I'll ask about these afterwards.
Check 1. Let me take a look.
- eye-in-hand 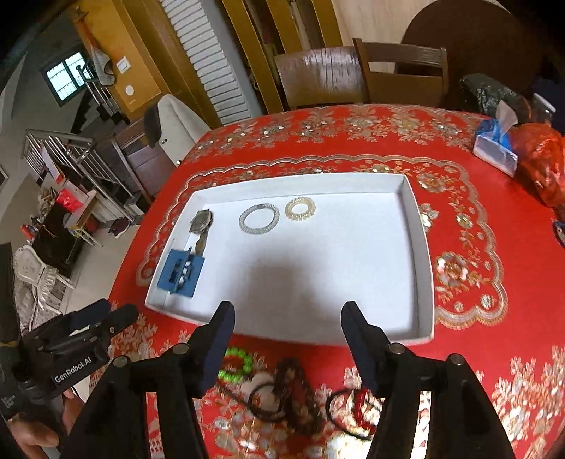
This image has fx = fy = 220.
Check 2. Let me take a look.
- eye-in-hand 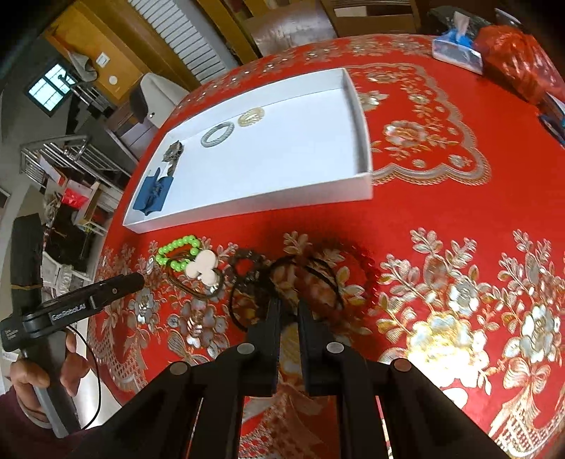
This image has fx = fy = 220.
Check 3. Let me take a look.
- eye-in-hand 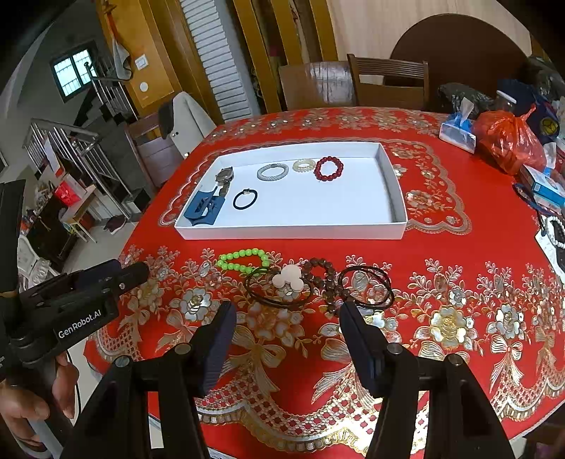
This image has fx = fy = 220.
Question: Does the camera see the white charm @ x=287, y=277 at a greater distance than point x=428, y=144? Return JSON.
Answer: {"answer": false}

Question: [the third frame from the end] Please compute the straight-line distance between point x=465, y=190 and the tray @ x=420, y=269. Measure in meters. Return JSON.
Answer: {"answer_m": 0.18}

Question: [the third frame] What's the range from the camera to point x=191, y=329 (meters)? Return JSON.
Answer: {"answer_m": 0.24}

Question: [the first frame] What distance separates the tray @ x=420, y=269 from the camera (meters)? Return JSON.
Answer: {"answer_m": 0.20}

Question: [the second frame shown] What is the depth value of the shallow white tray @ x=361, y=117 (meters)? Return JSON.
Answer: {"answer_m": 0.17}

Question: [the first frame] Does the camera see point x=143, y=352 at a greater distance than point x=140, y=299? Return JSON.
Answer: {"answer": false}

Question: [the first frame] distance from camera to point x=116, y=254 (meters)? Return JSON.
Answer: {"answer_m": 1.73}

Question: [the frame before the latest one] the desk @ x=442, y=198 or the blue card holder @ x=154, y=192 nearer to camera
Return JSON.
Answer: {"answer": "desk"}

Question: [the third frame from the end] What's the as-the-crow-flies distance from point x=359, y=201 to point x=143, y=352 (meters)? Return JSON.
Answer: {"answer_m": 0.38}

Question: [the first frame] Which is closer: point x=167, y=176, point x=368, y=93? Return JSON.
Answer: {"answer": "point x=368, y=93"}

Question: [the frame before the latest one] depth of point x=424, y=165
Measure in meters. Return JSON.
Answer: {"answer_m": 0.16}

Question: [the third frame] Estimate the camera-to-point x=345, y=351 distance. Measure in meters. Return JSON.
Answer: {"answer_m": 0.20}

